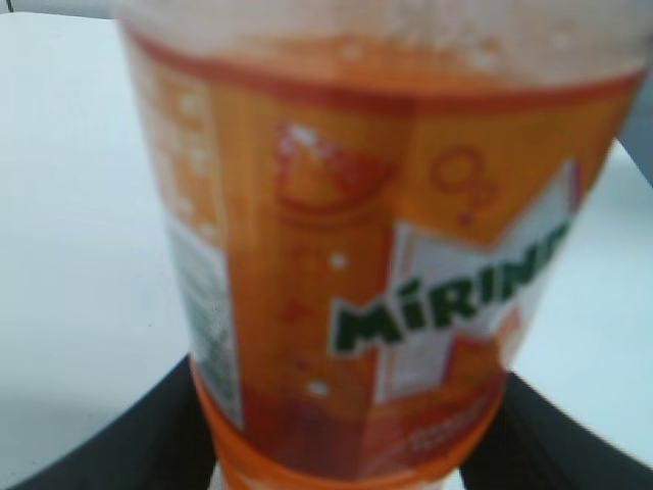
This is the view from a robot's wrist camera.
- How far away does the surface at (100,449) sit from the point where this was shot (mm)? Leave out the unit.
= 75
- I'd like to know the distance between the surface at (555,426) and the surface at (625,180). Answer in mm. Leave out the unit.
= 292
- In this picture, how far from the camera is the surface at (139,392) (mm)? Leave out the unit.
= 191
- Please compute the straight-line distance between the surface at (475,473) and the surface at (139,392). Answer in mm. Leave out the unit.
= 136
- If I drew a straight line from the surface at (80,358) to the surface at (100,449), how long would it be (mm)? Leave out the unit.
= 141
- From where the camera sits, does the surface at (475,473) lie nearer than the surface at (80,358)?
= Yes
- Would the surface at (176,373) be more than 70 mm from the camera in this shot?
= Yes
